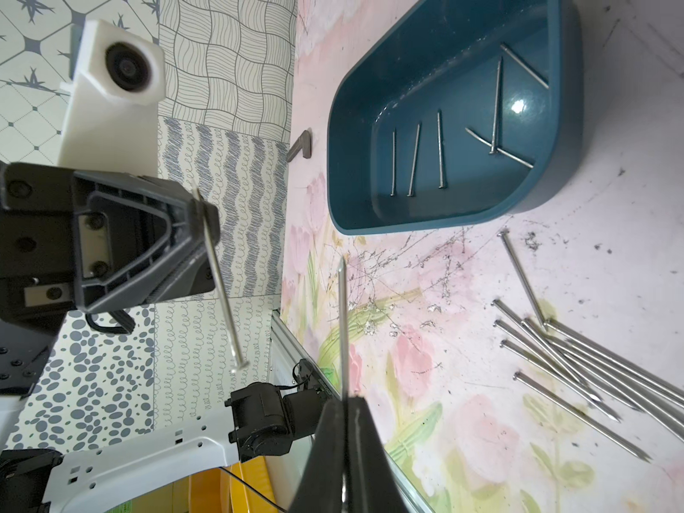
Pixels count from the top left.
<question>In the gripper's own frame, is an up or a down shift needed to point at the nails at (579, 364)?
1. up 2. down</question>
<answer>2</answer>
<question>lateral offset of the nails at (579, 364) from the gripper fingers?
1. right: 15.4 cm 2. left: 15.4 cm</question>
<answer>1</answer>
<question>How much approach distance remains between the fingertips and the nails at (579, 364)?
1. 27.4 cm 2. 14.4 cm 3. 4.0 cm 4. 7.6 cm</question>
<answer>4</answer>
